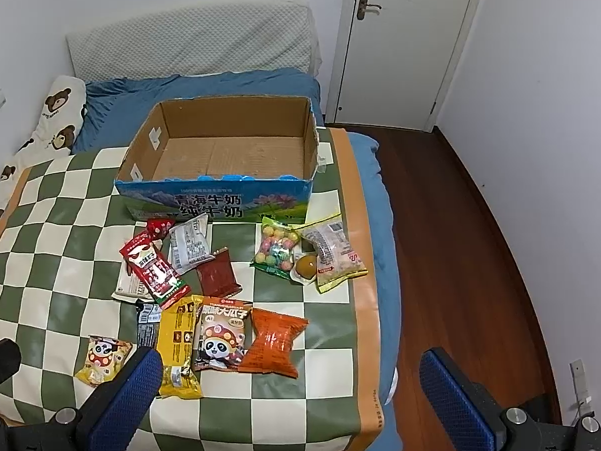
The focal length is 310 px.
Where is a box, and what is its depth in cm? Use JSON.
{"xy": [233, 158], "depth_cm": 60.2}
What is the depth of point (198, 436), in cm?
35.9
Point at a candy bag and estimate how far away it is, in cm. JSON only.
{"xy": [269, 353], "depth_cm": 40.7}
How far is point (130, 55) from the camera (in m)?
1.33
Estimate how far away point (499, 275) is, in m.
1.46
